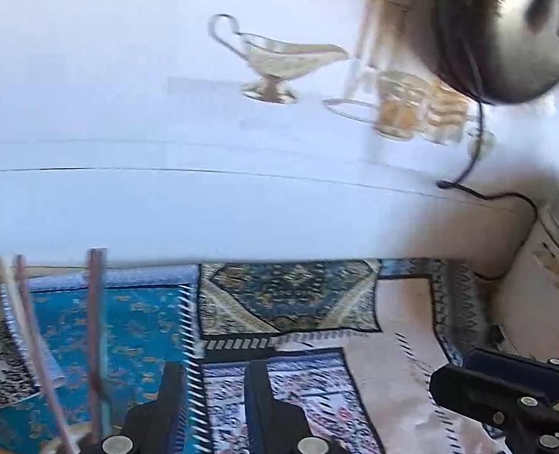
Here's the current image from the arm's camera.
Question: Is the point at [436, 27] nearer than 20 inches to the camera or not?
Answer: Yes.

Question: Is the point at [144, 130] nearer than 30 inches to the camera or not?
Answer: Yes.

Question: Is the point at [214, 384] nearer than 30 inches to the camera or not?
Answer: Yes.

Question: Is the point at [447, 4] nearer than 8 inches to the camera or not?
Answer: No.

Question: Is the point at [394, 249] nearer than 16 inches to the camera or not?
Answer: No.

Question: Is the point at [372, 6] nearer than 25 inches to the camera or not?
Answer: Yes.

